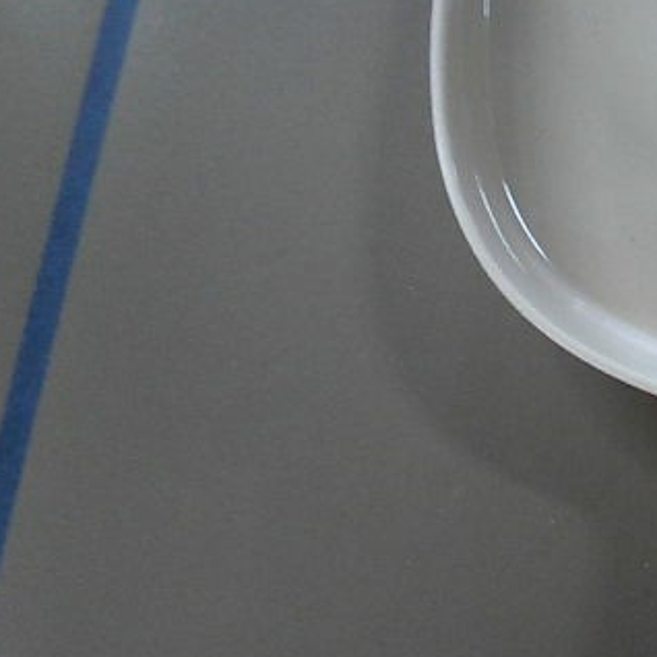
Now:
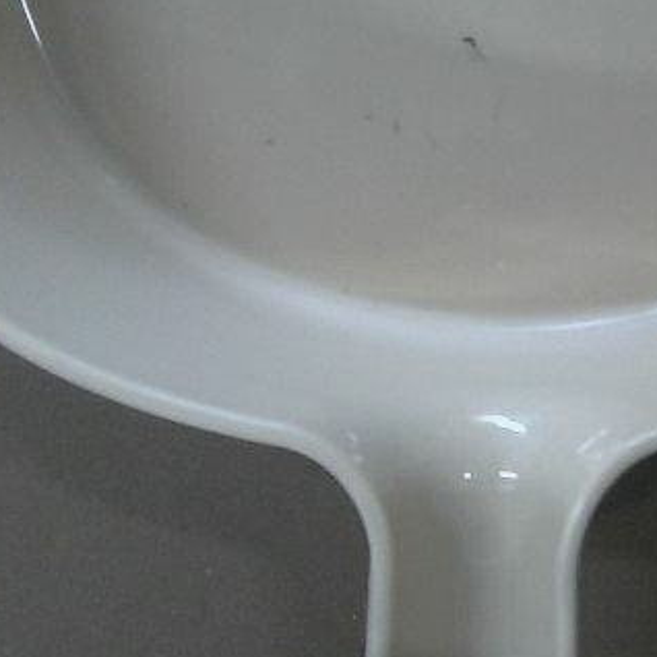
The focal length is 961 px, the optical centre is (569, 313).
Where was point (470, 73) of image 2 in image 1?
out of view
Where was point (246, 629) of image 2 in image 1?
[576, 562]
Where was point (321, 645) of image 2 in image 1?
[625, 580]
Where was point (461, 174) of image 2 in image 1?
out of view
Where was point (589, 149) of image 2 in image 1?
out of view
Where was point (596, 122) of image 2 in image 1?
out of view
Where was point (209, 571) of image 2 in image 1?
[557, 519]
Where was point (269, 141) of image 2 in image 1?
[633, 239]
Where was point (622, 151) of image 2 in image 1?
out of view
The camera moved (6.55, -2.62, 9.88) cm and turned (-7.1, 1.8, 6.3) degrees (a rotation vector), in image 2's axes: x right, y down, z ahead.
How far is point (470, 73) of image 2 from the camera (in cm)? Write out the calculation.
In image 1: out of view, so can't triangulate
Depth by eye ≈ 19.2 cm
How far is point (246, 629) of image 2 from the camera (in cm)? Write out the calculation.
In image 1: (576, 562)
Lens distortion: small
Without the rotation = (576, 562) rotated by (7.1, -1.8, -6.3) degrees = (566, 438)
Disparity in x = 566 - 246 = 320 px
Pixels from centre = 566 - 569 = -3 px
Depth = (focal length × move right - pixels from centre × move ahead) / disparity = (961 × 6.55 - (-3) × 9.88) / 320 = (6294.55 - (-29.64)) / 320 = 6324.19 / 320 = 19.8 cm
